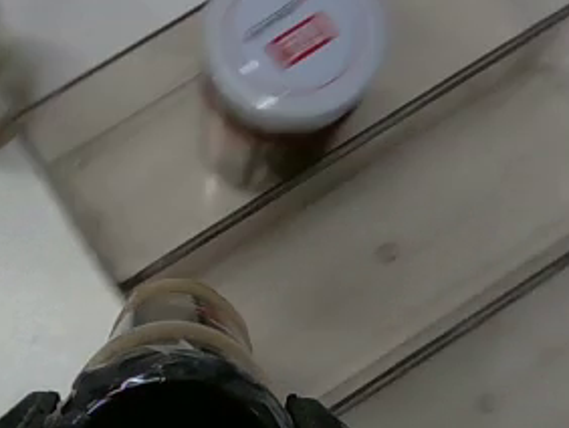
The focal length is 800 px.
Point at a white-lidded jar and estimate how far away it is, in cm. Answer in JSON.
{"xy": [295, 25], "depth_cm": 26.6}
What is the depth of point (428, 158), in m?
0.360
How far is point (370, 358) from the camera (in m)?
0.348
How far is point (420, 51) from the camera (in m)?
0.367
